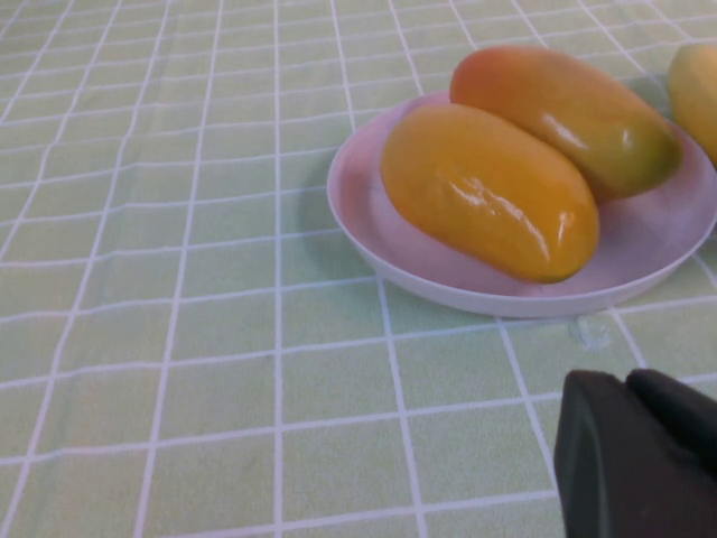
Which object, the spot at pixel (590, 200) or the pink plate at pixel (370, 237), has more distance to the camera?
pink plate at pixel (370, 237)
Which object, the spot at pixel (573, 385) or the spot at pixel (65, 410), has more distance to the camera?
spot at pixel (65, 410)
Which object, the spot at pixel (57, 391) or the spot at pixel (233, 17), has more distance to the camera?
spot at pixel (233, 17)
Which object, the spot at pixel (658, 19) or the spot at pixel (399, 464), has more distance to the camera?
spot at pixel (658, 19)
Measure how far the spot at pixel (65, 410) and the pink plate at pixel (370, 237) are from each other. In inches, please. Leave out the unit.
6.2
